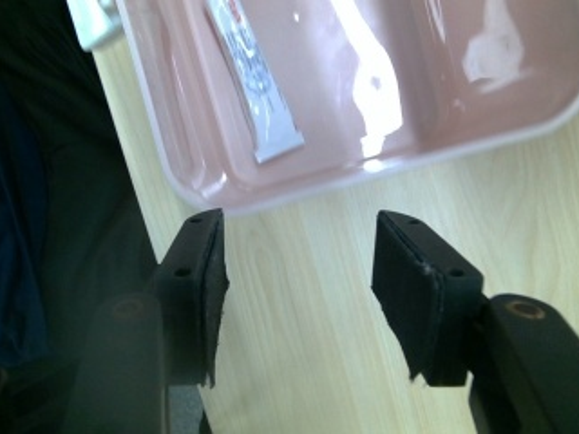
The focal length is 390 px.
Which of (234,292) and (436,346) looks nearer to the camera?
(436,346)

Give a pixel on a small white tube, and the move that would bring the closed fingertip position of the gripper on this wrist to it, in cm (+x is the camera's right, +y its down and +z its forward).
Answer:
[256, 80], offset (-2.5, -9.8, 15.0)

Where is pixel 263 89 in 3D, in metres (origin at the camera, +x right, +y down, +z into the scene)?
(-0.018, -0.086, 0.264)

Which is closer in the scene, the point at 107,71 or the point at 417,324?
the point at 417,324

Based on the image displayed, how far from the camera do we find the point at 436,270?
0.07 meters

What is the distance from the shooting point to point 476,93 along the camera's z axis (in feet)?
0.85

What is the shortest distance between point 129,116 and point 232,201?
94 mm

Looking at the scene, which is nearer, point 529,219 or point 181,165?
point 181,165

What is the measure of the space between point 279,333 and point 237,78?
0.18 m

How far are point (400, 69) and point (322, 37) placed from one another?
0.181ft

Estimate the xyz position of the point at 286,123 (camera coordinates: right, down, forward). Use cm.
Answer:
(-0.2, -6.3, 26.6)

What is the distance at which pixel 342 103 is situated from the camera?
26.4 cm

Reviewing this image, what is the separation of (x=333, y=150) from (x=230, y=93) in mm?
80

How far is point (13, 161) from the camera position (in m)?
0.31

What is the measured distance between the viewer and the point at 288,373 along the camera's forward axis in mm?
287

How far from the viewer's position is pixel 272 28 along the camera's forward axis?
0.852ft

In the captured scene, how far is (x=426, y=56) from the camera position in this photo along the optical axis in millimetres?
259

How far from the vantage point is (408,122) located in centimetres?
26.4
